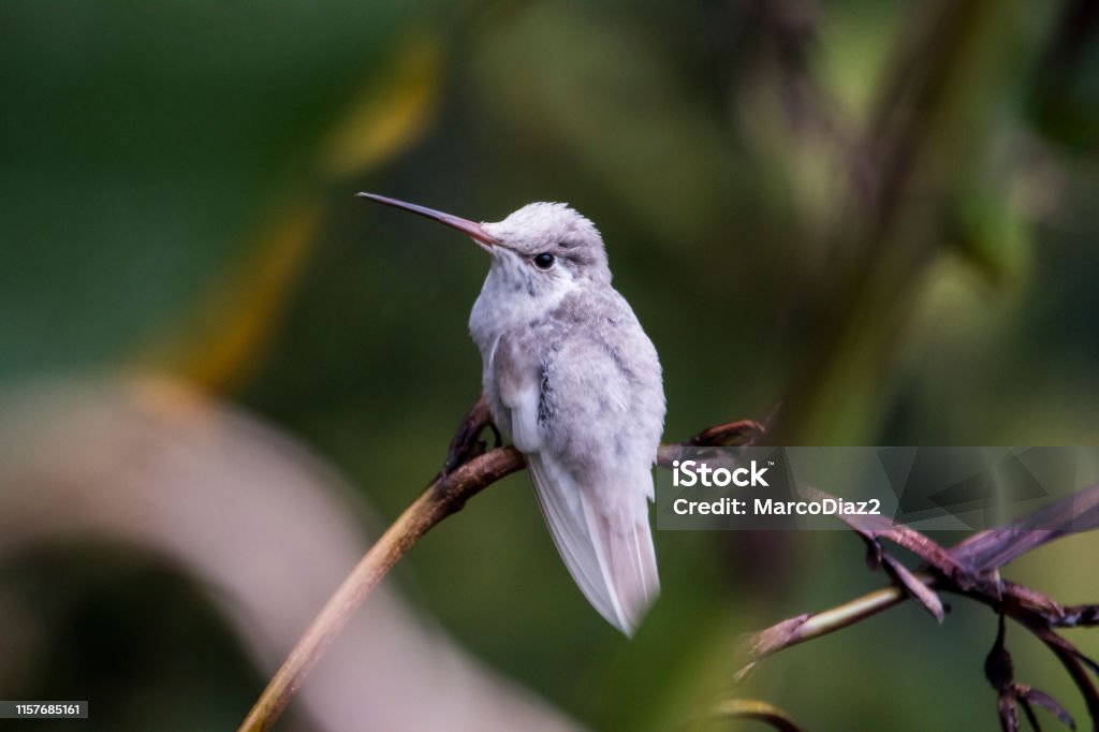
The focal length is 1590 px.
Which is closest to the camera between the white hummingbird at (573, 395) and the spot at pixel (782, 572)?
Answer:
the spot at pixel (782, 572)
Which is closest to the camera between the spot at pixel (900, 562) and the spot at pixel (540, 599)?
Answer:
the spot at pixel (900, 562)
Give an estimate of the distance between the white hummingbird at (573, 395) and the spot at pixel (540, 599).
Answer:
0.076 meters
